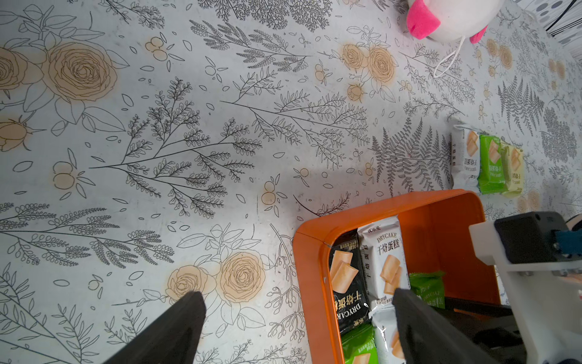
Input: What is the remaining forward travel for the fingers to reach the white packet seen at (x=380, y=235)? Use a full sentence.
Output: Depth-wise, along the approach, the white packet seen at (x=380, y=235) lies in front of the fingers by 8.3 centimetres.
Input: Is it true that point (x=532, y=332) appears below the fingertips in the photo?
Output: Yes.
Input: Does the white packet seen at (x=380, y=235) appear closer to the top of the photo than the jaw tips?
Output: Yes.
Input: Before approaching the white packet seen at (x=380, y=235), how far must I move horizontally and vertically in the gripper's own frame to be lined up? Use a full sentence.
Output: Move the gripper 7.8 centimetres to the right and 3.6 centimetres down.
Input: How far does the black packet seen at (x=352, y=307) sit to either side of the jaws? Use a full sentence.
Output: The side-to-side move that centers the gripper on the black packet seen at (x=352, y=307) is 4.8 centimetres to the right.
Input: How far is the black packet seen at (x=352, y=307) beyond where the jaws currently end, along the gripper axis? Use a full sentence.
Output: Depth-wise, along the approach, the black packet seen at (x=352, y=307) lies in front of the fingers by 4.6 centimetres.
